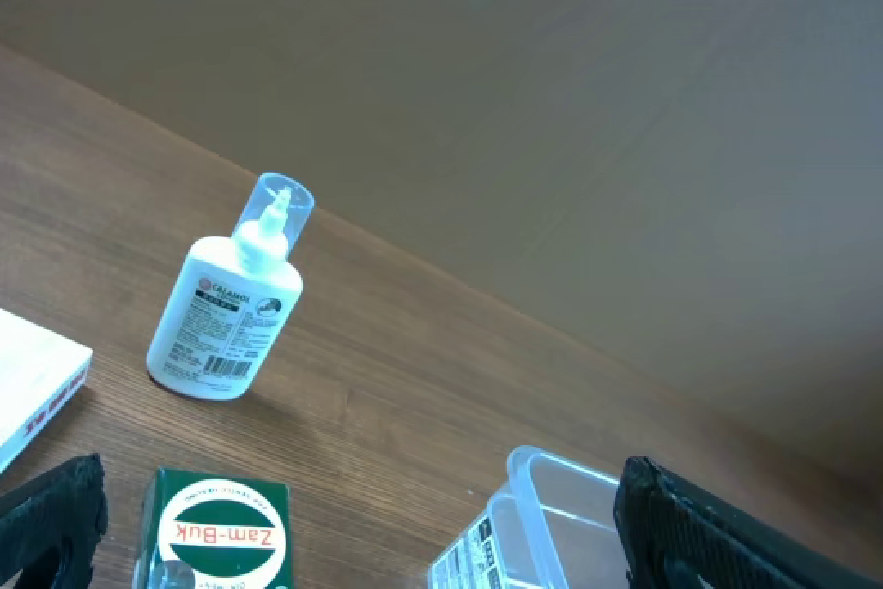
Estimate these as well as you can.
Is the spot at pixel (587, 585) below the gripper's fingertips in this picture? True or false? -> true
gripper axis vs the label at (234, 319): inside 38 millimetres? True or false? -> false
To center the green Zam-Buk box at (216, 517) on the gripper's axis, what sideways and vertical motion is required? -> 66 millimetres left; 120 millimetres down
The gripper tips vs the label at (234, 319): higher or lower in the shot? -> lower
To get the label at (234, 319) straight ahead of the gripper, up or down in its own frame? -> down
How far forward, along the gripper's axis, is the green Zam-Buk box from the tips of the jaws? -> approx. 96 millimetres
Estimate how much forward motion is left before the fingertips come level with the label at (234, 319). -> approx. 176 millimetres
